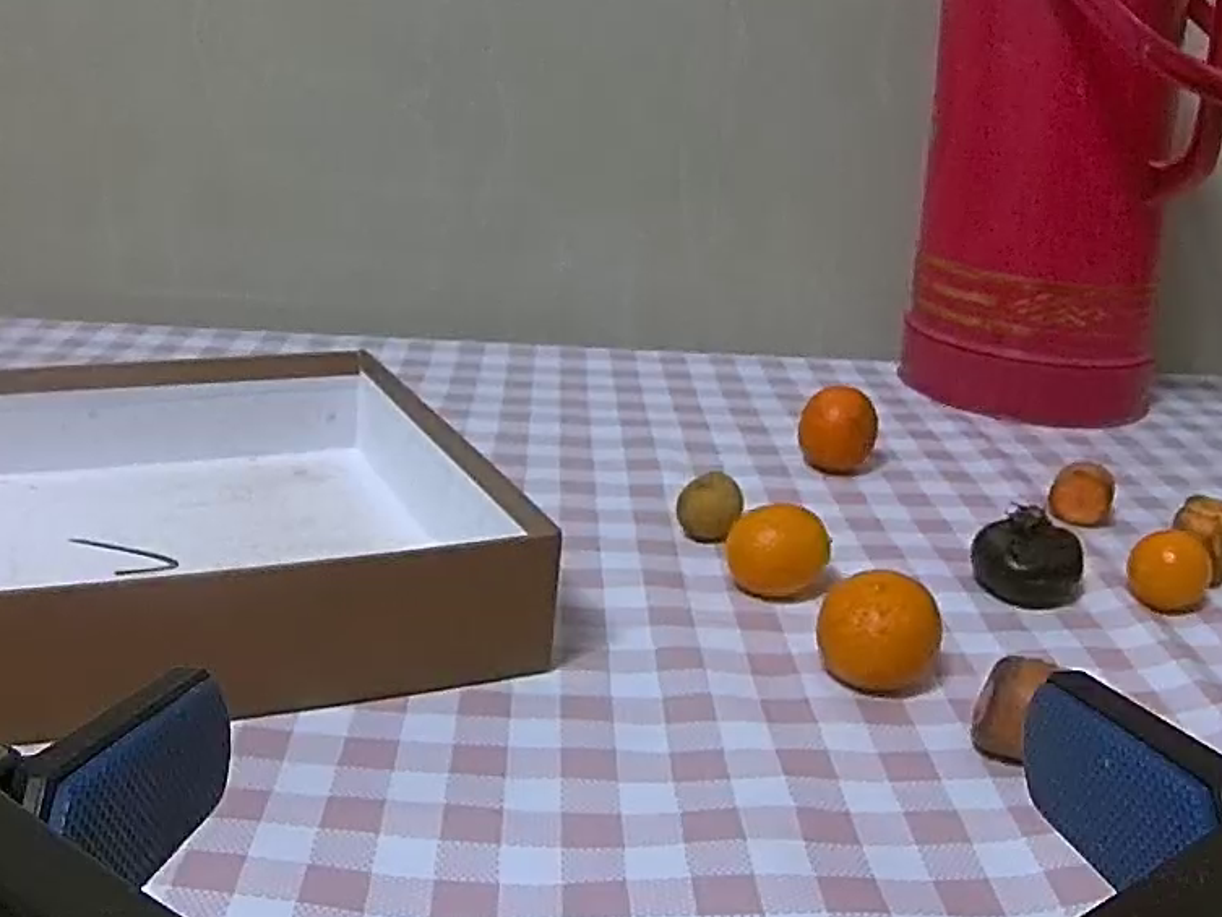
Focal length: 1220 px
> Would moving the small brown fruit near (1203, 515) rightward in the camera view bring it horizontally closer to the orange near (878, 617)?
no
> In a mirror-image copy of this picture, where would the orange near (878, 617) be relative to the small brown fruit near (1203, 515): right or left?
right
